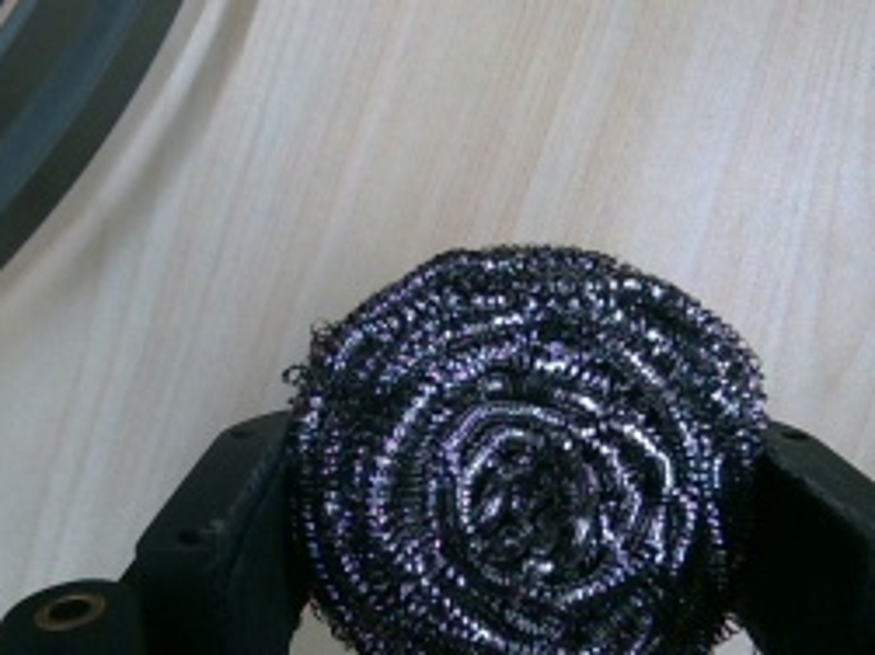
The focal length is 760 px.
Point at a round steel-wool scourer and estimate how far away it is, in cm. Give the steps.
Position in the image: (531, 412)
Endpoints: (294, 491), (747, 491)
Span in pixels = 747 - 294 = 453 px
True span ≈ 5.2 cm
Depth = focal length × true span / span in pixels = 760 × 5.2 / 453 = 8.7 cm
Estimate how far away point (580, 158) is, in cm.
17.0
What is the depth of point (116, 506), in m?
0.160
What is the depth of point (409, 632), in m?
0.085
